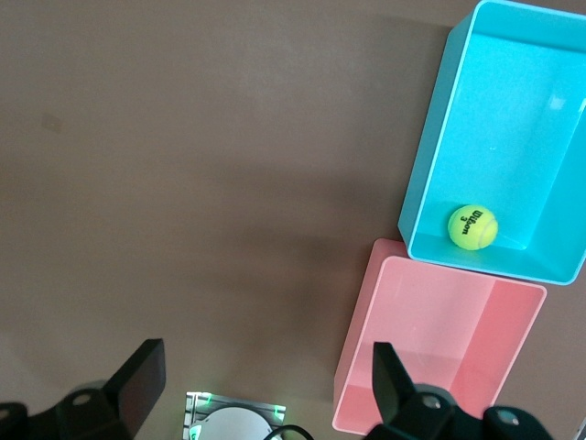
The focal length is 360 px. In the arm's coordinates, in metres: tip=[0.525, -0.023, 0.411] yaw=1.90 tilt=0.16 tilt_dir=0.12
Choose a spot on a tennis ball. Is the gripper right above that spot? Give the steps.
Tennis ball: pixel (473, 226)
Going straight down, the gripper lands at: (294, 187)
Error right in the picture ≈ 0.263 m
Error up in the picture ≈ -0.050 m
Picture right, in the arm's axes = (cos(yaw), sin(yaw)) = (cos(1.90), sin(1.90)) = (-0.323, 0.946)
Picture up, in the arm's axes = (-sin(yaw), cos(yaw)) = (-0.946, -0.323)
Move = error right × picture right + error up × picture up = 0.263 × (-0.323, 0.946) + (-0.050) × (-0.946, -0.323) = (-0.038, 0.265) m
New position = tip + move = (0.525, -0.023) + (-0.038, 0.265) = (0.487, 0.242) m
Length of the move = √((-0.038)² + 0.265²) = 0.268 m
Lined up (within 0.02 m)? 0.268 ≥ 0.02, so no
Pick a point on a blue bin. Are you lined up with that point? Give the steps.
Blue bin: pixel (429, 156)
Going straight down, the gripper lands at: (294, 187)
Error right in the picture ≈ 0.184 m
Error up in the picture ≈ 0.055 m
Picture right, in the arm's axes = (cos(yaw), sin(yaw)) = (cos(1.90), sin(1.90)) = (-0.323, 0.946)
Picture up, in the arm's axes = (-sin(yaw), cos(yaw)) = (-0.946, -0.323)
Move = error right × picture right + error up × picture up = 0.184 × (-0.323, 0.946) + 0.055 × (-0.946, -0.323) = (-0.111, 0.156) m
New position = tip + move = (0.525, -0.023) + (-0.111, 0.156) = (0.414, 0.133) m
Length of the move = √((-0.111)² + 0.156²) = 0.191 m
Lined up (within 0.02 m)? 0.191 ≥ 0.02, so no
